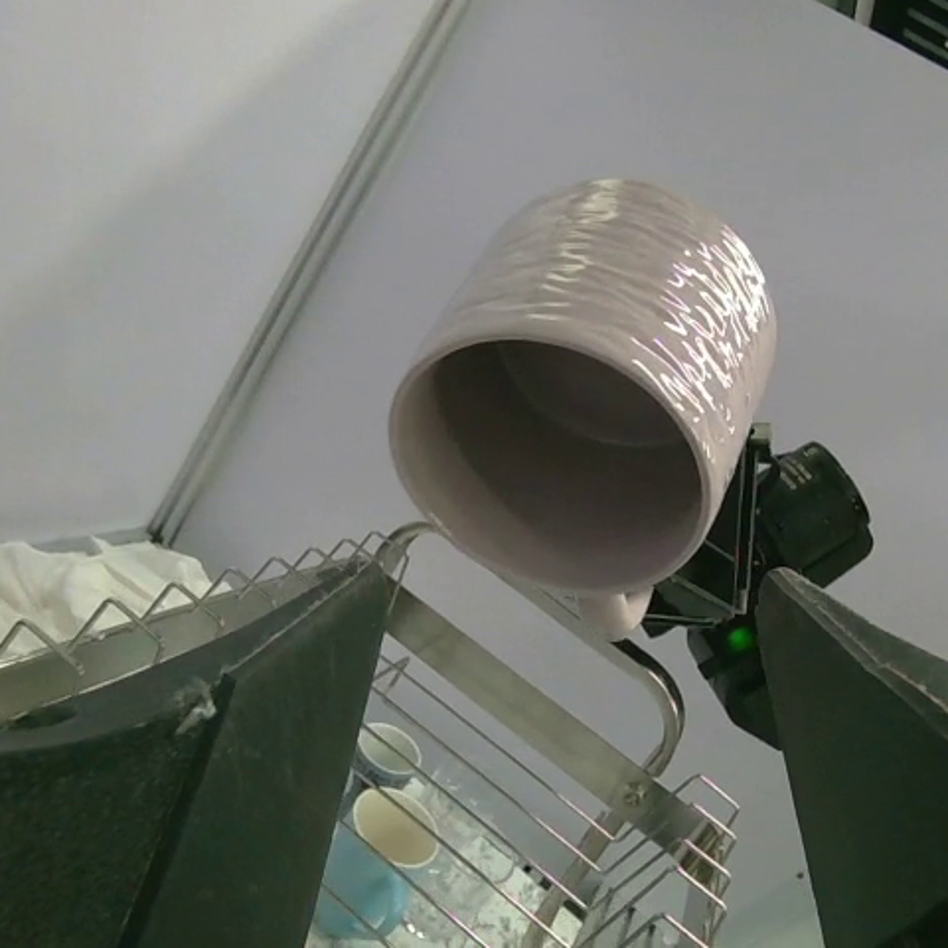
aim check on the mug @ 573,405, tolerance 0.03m Nope.
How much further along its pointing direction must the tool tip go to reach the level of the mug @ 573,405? 10.9cm.
